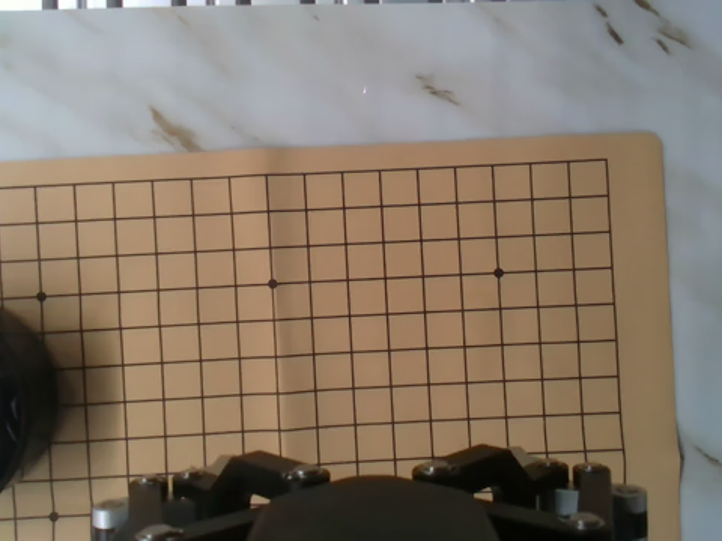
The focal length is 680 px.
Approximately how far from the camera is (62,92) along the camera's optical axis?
0.43m

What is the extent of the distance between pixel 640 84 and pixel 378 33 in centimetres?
16.8

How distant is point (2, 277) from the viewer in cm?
42.8

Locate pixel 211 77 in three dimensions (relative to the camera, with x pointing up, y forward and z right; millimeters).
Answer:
(121, 427, -93)

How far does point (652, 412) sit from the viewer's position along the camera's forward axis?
1.388 feet

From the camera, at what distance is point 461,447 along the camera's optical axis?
42.5 centimetres

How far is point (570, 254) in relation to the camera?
424mm

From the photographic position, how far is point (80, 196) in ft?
1.40

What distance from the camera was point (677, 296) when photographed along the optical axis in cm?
42.4

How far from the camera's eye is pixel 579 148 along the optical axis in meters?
0.42

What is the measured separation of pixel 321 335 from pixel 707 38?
0.31m

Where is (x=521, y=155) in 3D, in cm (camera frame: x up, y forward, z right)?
(7.3, 42.4, 10.1)

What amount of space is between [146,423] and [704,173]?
1.254 ft

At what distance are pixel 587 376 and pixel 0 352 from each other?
0.34 meters

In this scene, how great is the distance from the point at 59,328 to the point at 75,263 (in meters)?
0.04

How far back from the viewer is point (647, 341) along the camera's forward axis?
0.42m

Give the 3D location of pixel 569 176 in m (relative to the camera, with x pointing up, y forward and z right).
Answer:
(0.059, 0.424, 0.131)

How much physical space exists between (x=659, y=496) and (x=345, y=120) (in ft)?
1.01
